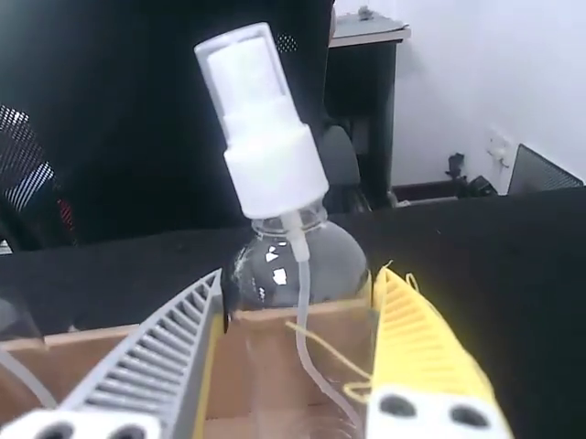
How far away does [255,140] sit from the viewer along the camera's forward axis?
10.3 centimetres

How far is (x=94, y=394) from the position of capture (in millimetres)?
78

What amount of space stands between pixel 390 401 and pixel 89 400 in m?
0.056

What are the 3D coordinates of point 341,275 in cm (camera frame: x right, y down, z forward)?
(1.3, 1.6, 11.2)

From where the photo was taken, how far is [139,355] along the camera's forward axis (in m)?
0.088

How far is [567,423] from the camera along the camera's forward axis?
224mm

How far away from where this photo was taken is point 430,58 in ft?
4.804

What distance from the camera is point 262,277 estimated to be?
0.112 metres

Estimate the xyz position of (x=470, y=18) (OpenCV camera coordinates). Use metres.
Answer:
(0.598, -0.674, 1.398)

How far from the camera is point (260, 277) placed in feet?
0.369

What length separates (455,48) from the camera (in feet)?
4.732

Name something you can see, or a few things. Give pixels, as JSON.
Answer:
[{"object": "cardboard box", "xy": [252, 342]}, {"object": "clear bottle", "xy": [298, 261]}]
